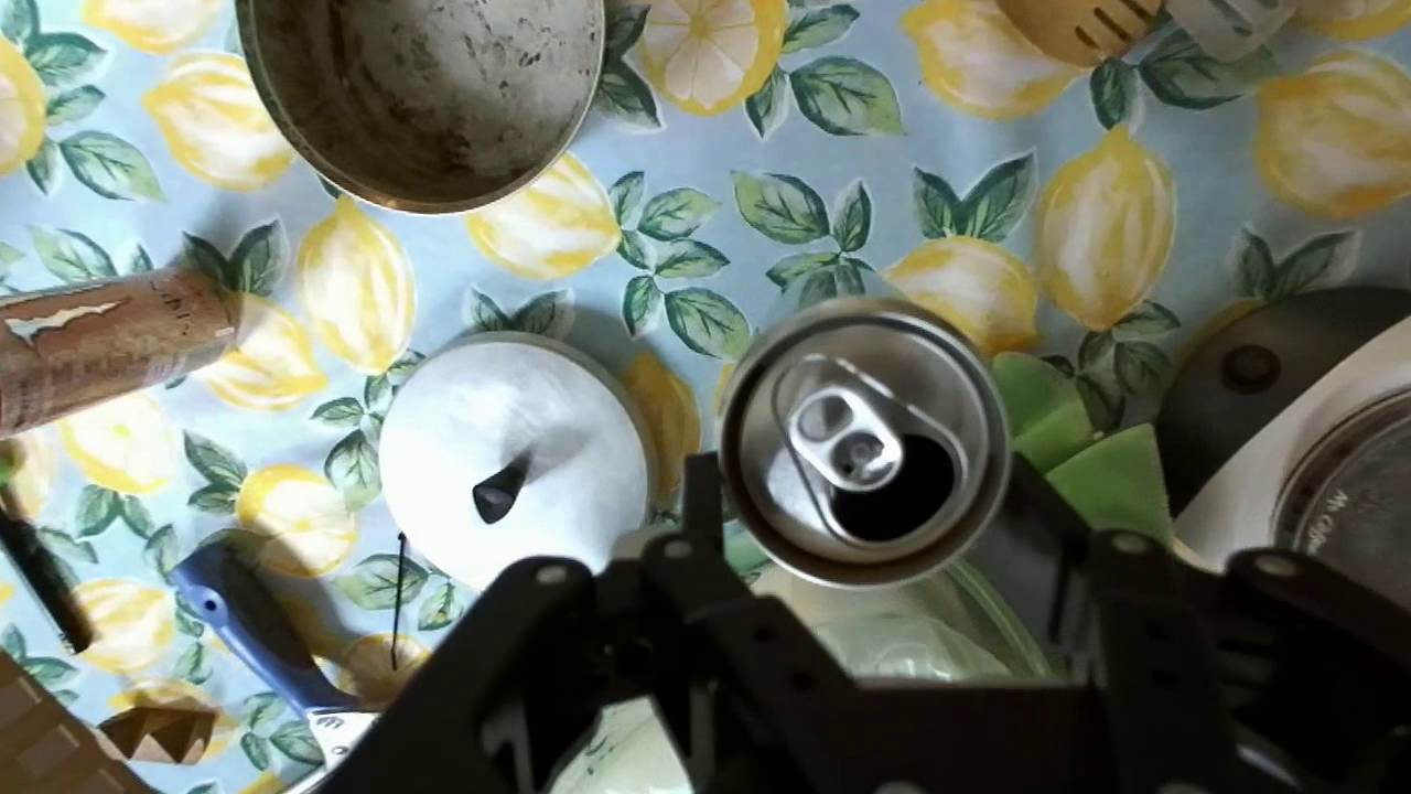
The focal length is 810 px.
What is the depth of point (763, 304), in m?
0.420
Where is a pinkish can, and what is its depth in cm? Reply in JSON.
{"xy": [110, 349], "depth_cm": 37.2}
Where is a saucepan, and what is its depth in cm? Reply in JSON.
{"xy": [430, 87], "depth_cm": 40.6}
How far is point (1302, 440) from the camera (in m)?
0.363
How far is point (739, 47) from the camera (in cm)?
38.7
